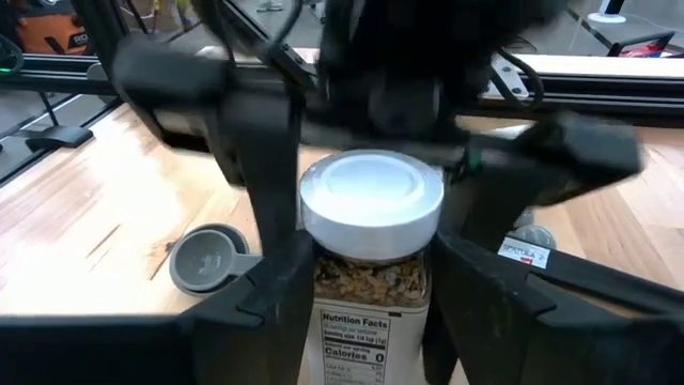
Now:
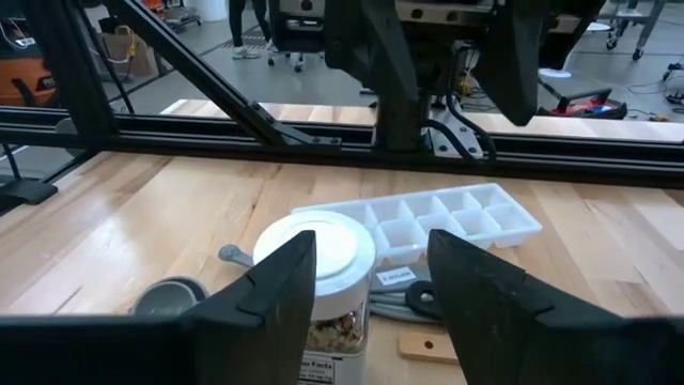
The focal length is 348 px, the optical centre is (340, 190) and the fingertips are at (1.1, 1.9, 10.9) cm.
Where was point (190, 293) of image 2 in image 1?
[229, 242]
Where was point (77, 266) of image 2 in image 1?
[115, 205]
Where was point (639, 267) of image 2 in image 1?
out of view
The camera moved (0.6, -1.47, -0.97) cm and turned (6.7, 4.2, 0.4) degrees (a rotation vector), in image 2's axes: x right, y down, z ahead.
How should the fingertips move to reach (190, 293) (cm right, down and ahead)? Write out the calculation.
In image 1: (229, 242)
Lens distortion: small
Corrected for the turn = (229, 242) rotated by (-6.7, -4.2, -0.4) degrees = (197, 288)
Parallax in x = 197 - 190 = 7 px, too small to triangulate
Depth by eye ~ 20.8 cm
Right of the camera = (x - centre x) * depth / focal length = (190 - 340) * 20.8 / 348 = -9.0 cm
Down from the camera = (y - centre y) * depth / focal length = (293 - 190) * 20.8 / 348 = 6.2 cm
From the fingertips = (right, down, depth) - fingertips = (-9.0, 6.2, 20.8) - (1.1, 1.9, 10.9) = (-10.1, 4.3, 9.9) cm
Between the fingers? no
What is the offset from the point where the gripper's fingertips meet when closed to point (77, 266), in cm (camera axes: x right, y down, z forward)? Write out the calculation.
In image 1: (115, 205)
Lens distortion: small, but the shift is too small to rely on once the turn is undone
Depth by eye ~ 26.0 cm
Right of the camera ~ -19.9 cm
Down from the camera ~ 5.8 cm
From the fingertips = (right, down, depth) - fingertips = (-19.9, 5.8, 26.0) - (1.1, 1.9, 10.9) = (-21.0, 3.9, 15.1) cm
Between the fingers? no
